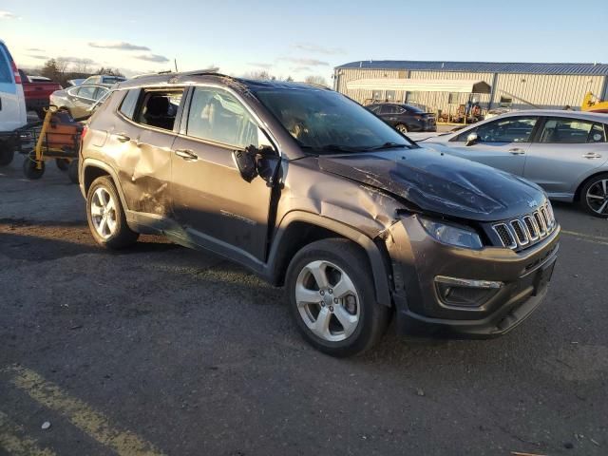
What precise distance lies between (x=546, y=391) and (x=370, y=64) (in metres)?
58.0

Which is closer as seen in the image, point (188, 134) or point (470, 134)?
point (188, 134)

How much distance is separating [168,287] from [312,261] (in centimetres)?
165

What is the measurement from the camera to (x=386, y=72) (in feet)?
175

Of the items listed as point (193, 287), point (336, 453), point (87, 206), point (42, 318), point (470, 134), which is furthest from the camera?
point (470, 134)

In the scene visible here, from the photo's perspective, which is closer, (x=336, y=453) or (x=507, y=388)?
(x=336, y=453)

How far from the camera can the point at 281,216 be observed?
3.26 m

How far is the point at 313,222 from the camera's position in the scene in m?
3.06

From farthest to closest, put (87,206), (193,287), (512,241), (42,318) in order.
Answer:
(87,206)
(193,287)
(42,318)
(512,241)

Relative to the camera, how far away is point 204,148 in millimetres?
3816

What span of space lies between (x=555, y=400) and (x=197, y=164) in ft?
9.63

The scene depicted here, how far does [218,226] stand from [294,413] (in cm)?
164

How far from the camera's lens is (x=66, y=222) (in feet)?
19.9

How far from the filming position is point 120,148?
15.1 ft

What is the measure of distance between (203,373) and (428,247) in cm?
154

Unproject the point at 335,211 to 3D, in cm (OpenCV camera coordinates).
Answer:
(19, -10, 297)

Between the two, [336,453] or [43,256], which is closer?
[336,453]

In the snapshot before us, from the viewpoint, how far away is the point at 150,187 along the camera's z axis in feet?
14.1

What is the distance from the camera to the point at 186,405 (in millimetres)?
2656

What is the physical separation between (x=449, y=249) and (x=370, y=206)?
509 mm

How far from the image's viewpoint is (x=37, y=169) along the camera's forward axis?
8.63 m

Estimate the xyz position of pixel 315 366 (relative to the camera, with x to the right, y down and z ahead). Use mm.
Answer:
(75, 878, 3076)

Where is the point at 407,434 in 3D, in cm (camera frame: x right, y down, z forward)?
(53, 107, 250)
